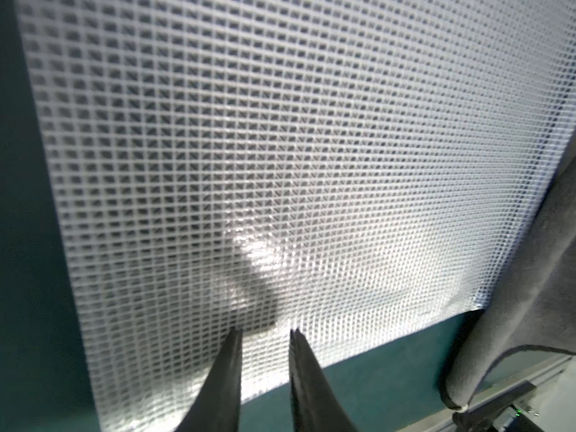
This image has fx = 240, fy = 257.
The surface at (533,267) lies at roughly 0.177 m from the camera.
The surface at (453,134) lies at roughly 0.101 m from the camera.
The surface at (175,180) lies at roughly 0.061 m from the camera.
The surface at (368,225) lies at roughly 0.099 m from the camera.
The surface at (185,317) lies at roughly 0.077 m from the camera.
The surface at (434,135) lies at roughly 0.097 m from the camera.
